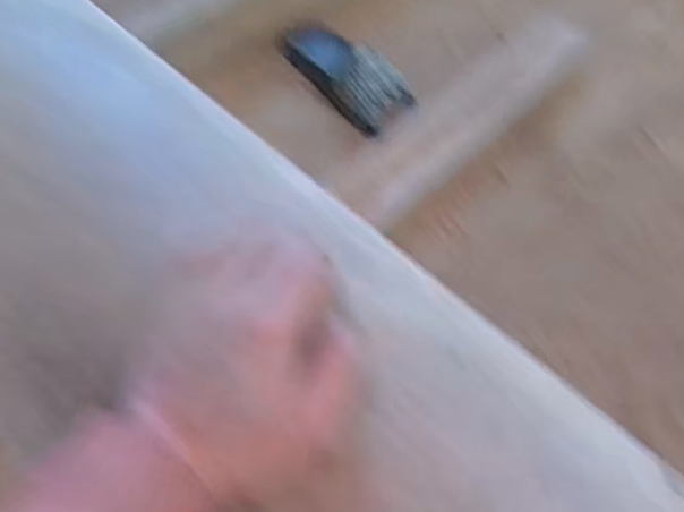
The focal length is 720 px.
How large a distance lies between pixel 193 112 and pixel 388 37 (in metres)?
0.64

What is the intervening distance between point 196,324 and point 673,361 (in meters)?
0.66

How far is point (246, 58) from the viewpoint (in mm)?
1020

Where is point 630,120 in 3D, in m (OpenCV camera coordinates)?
(0.415, -0.195, 1.031)

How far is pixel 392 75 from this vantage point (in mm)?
1016

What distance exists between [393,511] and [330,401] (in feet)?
0.19

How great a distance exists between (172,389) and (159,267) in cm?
7.3

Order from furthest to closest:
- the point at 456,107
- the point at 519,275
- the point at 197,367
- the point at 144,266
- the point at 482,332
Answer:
1. the point at 456,107
2. the point at 519,275
3. the point at 482,332
4. the point at 144,266
5. the point at 197,367

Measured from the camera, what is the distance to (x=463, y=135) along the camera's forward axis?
0.99 m

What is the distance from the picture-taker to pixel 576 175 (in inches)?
38.46

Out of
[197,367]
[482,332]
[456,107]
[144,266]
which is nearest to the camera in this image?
[197,367]

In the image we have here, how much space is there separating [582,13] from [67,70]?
958 mm

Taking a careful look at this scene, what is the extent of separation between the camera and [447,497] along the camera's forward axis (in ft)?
1.12

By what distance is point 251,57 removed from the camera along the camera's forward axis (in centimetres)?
102.4

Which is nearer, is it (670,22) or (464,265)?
(464,265)

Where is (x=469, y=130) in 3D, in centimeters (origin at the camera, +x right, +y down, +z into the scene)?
(17.8, -17.5, 99.9)

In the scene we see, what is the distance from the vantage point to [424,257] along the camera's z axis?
90.0 cm

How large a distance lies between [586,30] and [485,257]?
0.49m

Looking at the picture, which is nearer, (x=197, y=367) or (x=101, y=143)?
(x=197, y=367)

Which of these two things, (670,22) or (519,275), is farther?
(670,22)

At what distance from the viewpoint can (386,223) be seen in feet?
2.99

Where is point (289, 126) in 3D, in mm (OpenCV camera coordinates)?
(-72, -178, 980)

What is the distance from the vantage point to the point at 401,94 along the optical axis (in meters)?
1.00
